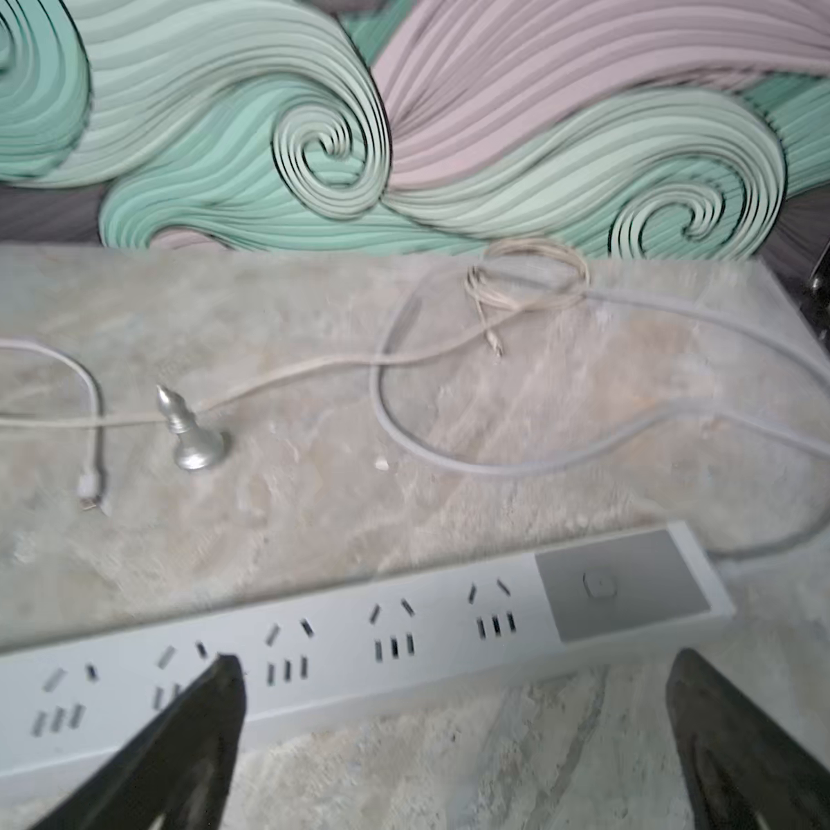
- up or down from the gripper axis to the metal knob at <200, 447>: down
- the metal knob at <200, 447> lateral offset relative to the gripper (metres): left by 0.155
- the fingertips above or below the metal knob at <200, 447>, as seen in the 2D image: below
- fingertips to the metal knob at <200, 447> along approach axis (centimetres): 18.7
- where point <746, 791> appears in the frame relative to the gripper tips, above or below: below
